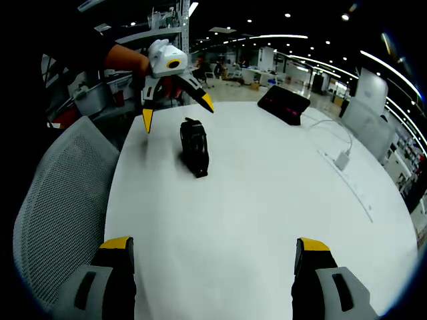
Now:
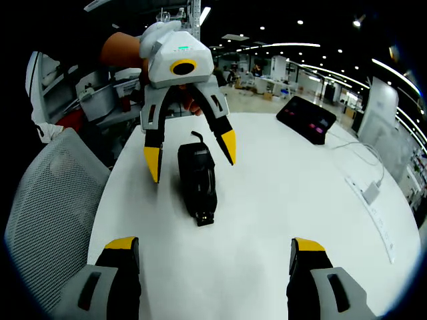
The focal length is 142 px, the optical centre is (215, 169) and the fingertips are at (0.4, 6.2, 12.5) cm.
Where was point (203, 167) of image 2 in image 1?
[199, 134]
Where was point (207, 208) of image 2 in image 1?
[203, 162]
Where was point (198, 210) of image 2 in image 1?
[196, 166]
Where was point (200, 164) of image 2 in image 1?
[196, 132]
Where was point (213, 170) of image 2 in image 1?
[205, 137]
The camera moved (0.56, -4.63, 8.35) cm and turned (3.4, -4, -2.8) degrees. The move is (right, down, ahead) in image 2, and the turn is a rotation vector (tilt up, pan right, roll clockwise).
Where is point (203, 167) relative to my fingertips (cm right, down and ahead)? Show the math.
Same point in image 1: (199, 134)
Lens distortion: small
Corrected for the turn = (199, 134) rotated by (-3.4, 4, 2.8) degrees = (211, 142)
Disparity in y = 142 - 167 = -25 px
Pixels from centre = 142 - 169 = -27 px
Depth = (focal length * move down - pixels from centre * move ahead) / disparity = (142 * (-4.63) - (-27) * 8.35) / (-25) = (-657.46 - (-225.45)) / (-25) = -432.01 / (-25) = 17.3 cm
Right of the camera = (x - centre x) * depth / focal length = (203 - 215) * 17.3 / 142 = -1.5 cm
Down from the camera = (y - centre y) * depth / focal length = (167 - 169) * 17.3 / 142 = -0.2 cm
Offset = (right, down, depth) - fingertips = (-1.5, -0.2, 17.3) - (0.4, 6.2, 12.5) = (-1.9, -6.4, 4.8) cm
Between the fingers? no
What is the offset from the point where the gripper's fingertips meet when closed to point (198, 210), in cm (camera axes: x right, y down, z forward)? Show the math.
Same point in image 1: (196, 166)
Lens distortion: small
Corrected for the turn = (196, 166) rotated by (-3.4, 4, 2.8) degrees = (206, 174)
Disparity in y = 174 - 210 = -36 px
Pixels from centre = 174 - 169 = 5 px
Depth = (focal length * move down - pixels from centre * move ahead) / disparity = (142 * (-4.63) - 5 * 8.35) / (-36) = (-657.46 - 41.75) / (-36) = -699.21 / (-36) = 19.4 cm
Right of the camera: about -2.4 cm
Down from the camera: about 5.8 cm
Offset = (right, down, depth) - fingertips = (-2.4, 5.8, 19.4) - (0.4, 6.2, 12.5) = (-2.8, -0.4, 6.9) cm
Between the fingers? no
